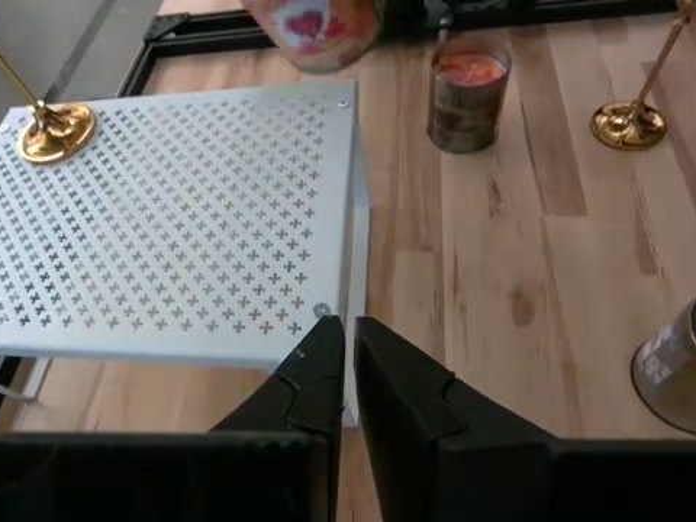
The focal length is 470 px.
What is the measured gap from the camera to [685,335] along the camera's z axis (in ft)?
1.016

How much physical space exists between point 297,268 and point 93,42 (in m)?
2.604

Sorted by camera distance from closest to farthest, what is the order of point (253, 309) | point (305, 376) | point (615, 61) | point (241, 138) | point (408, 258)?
point (305, 376)
point (253, 309)
point (241, 138)
point (408, 258)
point (615, 61)

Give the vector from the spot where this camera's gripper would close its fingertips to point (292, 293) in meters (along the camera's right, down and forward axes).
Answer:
(-0.033, -0.001, 0.161)

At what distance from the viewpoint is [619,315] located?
16.03 inches

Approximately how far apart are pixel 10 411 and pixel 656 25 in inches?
33.07

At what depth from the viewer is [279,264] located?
282 millimetres

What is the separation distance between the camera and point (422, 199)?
19.48 inches

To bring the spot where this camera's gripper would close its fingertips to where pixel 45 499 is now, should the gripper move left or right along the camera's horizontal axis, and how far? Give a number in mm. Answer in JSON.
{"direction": "left", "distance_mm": 23}

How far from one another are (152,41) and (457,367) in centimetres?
62.5

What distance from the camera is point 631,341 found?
1.296 ft

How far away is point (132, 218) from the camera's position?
316 millimetres

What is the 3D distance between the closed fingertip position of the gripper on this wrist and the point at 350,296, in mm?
332

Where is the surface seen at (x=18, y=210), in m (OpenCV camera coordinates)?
(-0.249, -0.038, 0.332)

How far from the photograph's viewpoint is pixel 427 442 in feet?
0.199

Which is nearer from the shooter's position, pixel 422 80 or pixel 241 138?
pixel 241 138

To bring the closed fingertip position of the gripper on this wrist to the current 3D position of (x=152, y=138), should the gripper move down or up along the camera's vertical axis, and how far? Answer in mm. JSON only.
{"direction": "up", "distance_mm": 117}

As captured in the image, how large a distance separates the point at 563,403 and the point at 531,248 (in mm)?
143

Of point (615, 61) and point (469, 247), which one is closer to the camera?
point (469, 247)

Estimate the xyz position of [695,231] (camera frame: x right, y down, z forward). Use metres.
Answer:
(0.307, -0.026, 0.443)

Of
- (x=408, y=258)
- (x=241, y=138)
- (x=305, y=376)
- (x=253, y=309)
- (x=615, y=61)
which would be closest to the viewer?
(x=305, y=376)

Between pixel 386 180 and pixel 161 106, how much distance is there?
24.2 centimetres

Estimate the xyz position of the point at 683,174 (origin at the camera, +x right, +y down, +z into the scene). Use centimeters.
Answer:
(32.0, -8.3, 47.7)

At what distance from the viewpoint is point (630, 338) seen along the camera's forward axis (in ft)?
1.298

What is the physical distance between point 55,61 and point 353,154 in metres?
2.553

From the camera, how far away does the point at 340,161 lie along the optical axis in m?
0.323

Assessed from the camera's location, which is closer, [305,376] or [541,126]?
[305,376]
